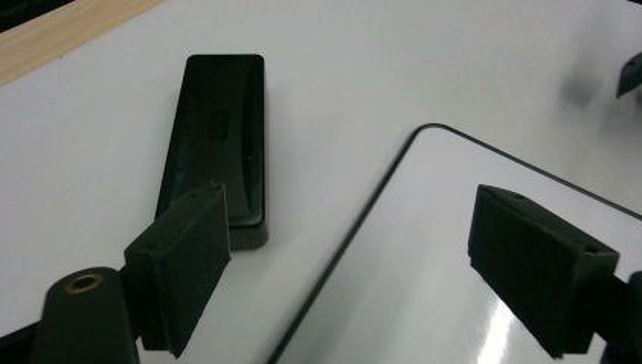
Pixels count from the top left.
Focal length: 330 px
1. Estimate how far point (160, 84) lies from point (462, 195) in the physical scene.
8.6 in.
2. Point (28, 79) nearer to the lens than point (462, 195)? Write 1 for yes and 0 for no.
0
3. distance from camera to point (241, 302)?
6.3 in.
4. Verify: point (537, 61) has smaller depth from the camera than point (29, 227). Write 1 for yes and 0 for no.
0
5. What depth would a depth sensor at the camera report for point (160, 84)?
9.4 in.
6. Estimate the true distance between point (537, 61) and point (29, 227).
14.9 in.
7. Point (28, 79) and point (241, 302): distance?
8.9 in.
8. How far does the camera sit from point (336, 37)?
11.1 in.
